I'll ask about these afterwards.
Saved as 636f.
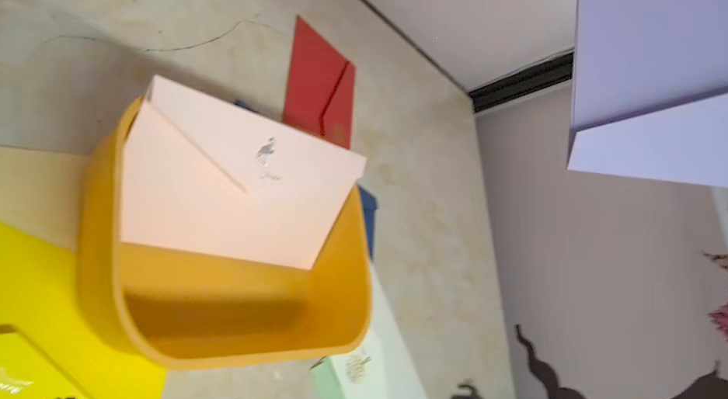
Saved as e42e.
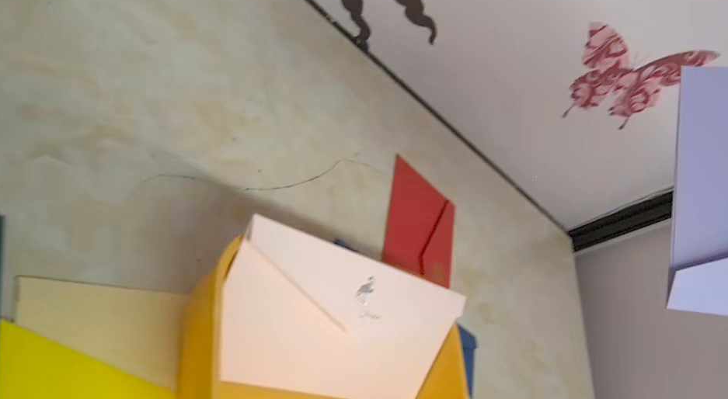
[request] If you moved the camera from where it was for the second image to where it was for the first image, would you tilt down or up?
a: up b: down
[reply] b
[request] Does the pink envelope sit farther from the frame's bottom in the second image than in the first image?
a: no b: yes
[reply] a
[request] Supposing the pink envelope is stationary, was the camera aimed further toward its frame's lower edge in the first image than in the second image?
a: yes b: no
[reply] a
